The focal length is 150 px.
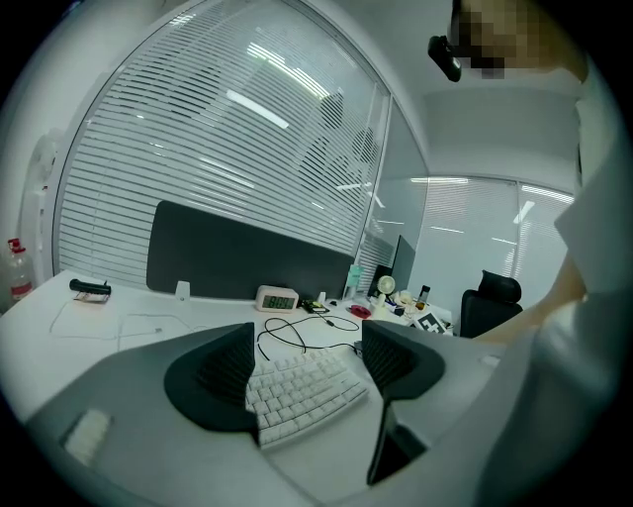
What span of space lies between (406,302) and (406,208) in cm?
89.5

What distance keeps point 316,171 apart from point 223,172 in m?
0.373

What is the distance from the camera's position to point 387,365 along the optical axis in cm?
6.1

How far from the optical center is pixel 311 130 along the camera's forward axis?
0.527 m

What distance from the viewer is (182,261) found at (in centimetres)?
31.5

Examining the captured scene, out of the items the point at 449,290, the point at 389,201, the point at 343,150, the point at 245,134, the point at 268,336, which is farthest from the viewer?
the point at 449,290

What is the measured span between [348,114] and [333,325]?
40.70 inches

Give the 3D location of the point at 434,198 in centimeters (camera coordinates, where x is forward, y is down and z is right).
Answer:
(170.6, -75.7, 168.4)

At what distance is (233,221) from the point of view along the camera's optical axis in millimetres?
380

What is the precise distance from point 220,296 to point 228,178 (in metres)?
0.360

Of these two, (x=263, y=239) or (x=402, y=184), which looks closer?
(x=263, y=239)

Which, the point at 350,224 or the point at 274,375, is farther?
the point at 350,224

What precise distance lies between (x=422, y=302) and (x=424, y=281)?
73.8 cm

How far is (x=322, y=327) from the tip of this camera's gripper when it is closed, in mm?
415

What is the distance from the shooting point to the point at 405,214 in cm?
128.4

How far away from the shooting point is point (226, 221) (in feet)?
1.207

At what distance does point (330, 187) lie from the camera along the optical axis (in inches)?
25.98

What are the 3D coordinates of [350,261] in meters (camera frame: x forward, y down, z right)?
(0.762, 0.050, 0.185)

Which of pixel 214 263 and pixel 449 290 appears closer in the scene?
pixel 214 263

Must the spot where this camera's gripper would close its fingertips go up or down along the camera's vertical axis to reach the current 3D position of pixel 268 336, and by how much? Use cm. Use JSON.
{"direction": "down", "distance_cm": 16.2}

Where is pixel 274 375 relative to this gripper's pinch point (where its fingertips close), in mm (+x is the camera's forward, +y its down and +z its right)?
(87, 146, -73)

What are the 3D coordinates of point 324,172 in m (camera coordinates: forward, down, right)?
(0.620, -0.355, 0.044)

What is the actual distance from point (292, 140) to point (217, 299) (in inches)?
24.29

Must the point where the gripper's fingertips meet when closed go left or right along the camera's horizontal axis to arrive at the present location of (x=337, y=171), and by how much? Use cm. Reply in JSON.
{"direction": "right", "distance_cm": 10.2}

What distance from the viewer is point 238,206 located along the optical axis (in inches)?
17.02

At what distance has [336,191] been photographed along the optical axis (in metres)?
0.687

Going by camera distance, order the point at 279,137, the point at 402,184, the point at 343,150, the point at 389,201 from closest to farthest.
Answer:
the point at 279,137 → the point at 343,150 → the point at 389,201 → the point at 402,184
